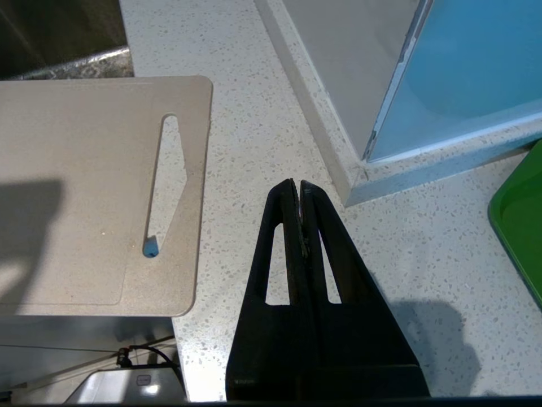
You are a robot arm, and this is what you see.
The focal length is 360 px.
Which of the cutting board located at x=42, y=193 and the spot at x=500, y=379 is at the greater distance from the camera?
The cutting board located at x=42, y=193.
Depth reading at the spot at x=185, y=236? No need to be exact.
Approx. 12in.
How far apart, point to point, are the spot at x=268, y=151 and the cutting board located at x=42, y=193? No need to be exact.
Approx. 8in.
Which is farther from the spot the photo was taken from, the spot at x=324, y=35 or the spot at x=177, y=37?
The spot at x=177, y=37.
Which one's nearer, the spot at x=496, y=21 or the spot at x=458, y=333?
The spot at x=496, y=21.
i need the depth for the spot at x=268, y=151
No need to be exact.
Approx. 14in.
